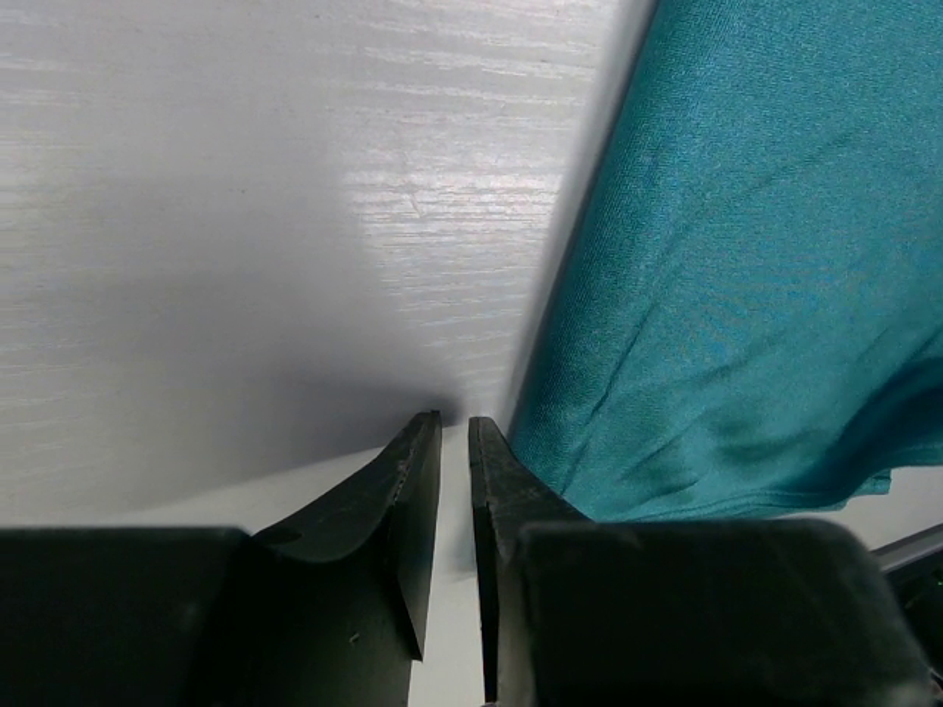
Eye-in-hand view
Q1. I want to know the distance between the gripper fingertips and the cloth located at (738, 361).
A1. Approximately 10.5 cm

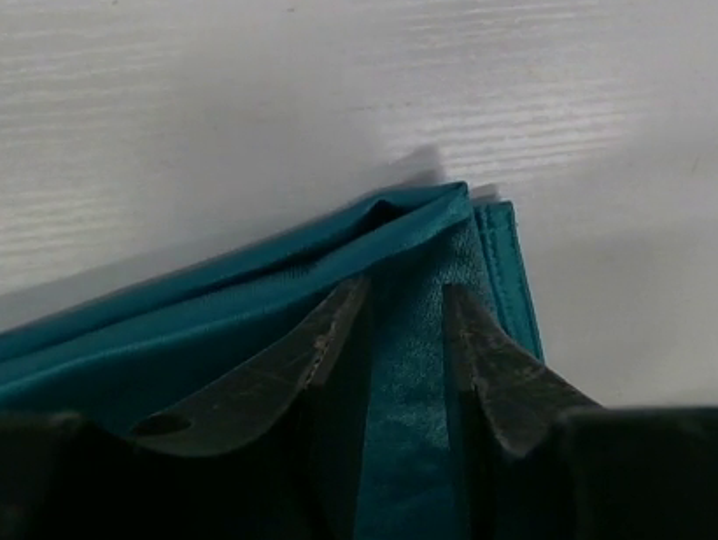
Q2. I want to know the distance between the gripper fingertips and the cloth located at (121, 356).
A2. Approximately 7.1 cm

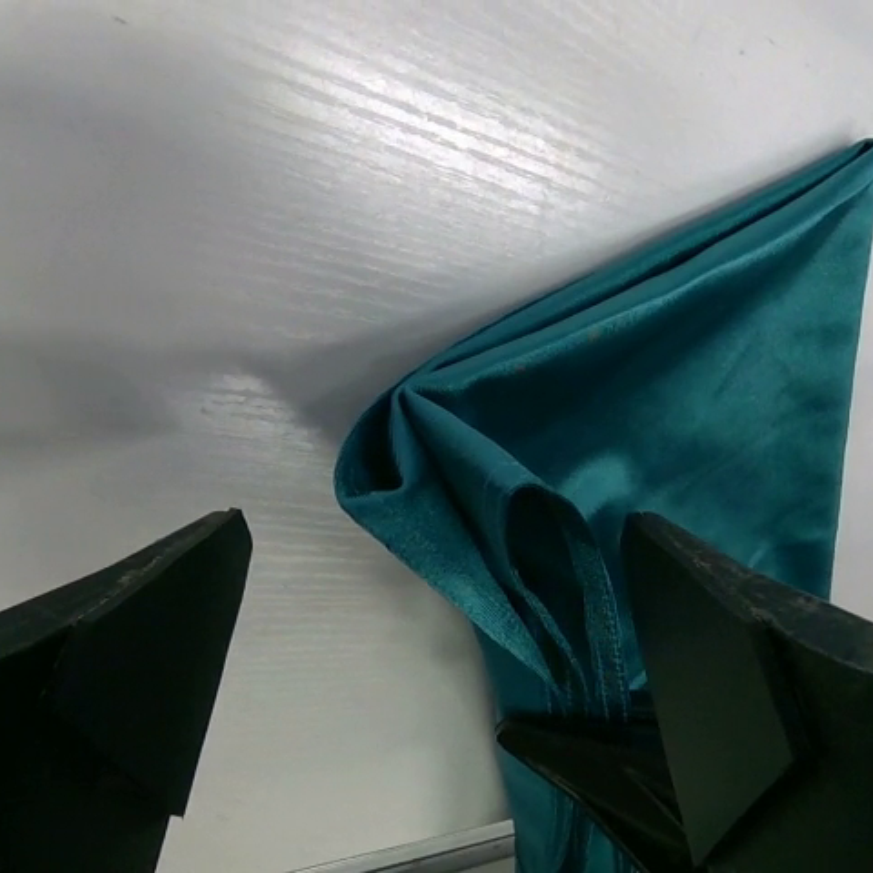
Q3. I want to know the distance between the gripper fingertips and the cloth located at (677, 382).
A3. Approximately 12.3 cm

